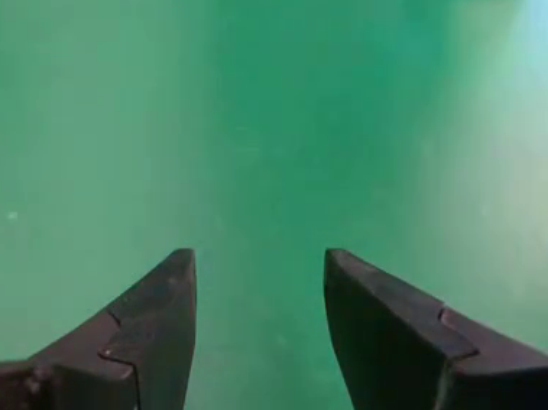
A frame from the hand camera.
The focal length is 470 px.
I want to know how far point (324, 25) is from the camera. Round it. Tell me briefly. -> Approximately 30 centimetres.
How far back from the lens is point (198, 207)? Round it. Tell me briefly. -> The camera is 19 centimetres from point (198, 207).
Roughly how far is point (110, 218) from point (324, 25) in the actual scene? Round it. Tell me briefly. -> ~20 centimetres
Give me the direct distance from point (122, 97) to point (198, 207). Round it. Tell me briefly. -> Around 8 centimetres.
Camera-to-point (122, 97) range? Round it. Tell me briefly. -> Roughly 23 centimetres.
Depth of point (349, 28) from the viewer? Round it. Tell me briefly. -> I'd say 31 centimetres.
